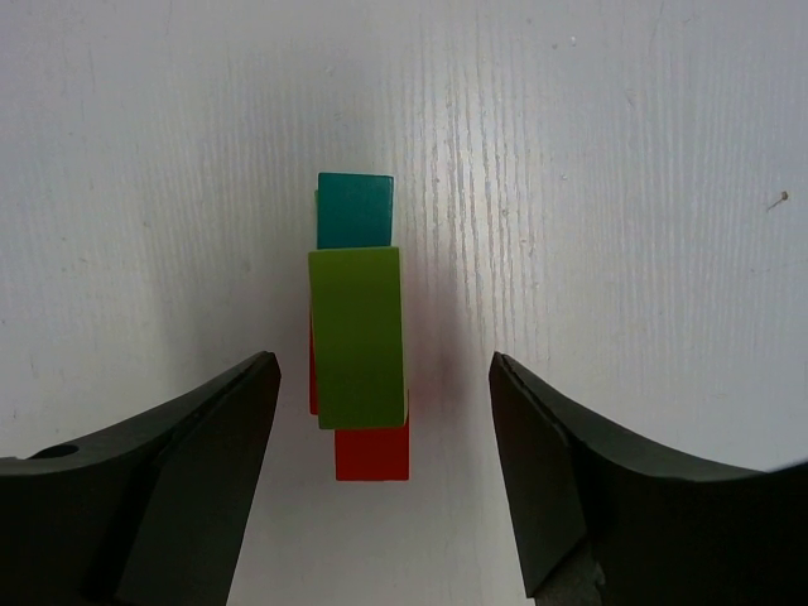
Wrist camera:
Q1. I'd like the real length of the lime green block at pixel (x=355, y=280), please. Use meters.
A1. around 0.049 meters

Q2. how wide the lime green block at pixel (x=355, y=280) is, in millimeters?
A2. 24 millimeters

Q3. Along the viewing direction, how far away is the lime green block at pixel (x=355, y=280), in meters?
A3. 0.130 meters from the camera.

